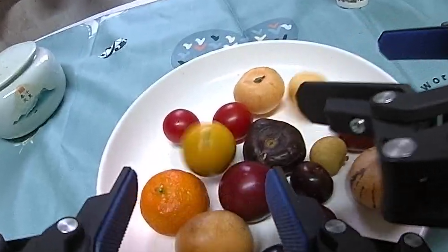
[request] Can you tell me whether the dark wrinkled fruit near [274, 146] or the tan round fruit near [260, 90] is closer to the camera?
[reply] The dark wrinkled fruit
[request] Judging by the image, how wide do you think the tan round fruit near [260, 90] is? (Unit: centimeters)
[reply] 4.1 cm
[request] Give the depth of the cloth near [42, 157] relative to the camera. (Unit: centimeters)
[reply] 26.3 cm
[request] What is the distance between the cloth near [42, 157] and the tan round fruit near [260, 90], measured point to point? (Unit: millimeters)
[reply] 234 mm
